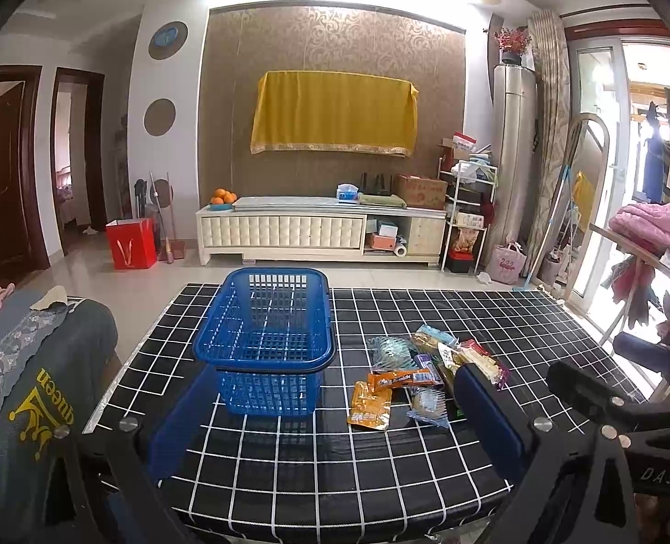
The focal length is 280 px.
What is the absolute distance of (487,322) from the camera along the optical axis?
59.5cm

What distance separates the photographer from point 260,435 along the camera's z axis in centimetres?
31.8

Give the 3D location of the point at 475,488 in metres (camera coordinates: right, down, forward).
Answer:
(0.177, 0.269, 0.239)

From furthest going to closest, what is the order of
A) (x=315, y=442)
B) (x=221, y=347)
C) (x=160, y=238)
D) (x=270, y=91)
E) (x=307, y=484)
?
1. (x=160, y=238)
2. (x=270, y=91)
3. (x=221, y=347)
4. (x=315, y=442)
5. (x=307, y=484)

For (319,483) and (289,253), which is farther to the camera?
(289,253)

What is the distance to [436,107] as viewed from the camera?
1.76 m

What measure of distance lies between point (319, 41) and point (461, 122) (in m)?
1.24

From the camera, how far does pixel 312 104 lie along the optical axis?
1.66m

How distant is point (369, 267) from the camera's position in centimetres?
188.0

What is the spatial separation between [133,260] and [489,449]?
7.037ft

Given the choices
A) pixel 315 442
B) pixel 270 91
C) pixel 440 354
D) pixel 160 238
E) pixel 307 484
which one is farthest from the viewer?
pixel 160 238

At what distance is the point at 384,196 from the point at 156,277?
164.2 cm

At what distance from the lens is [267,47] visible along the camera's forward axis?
4.881 feet

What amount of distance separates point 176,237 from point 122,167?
1419mm

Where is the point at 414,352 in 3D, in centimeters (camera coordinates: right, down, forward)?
(15.0, 15.0, 49.6)

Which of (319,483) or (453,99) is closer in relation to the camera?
(319,483)

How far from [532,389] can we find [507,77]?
2.11 metres

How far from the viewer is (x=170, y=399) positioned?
7.5 centimetres

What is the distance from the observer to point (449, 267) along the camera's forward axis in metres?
1.89

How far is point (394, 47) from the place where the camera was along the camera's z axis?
5.071 ft

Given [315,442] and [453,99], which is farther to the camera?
[453,99]

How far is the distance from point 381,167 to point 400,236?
1.745 ft

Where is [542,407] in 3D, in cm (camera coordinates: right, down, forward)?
(36.5, 23.4, 34.7)
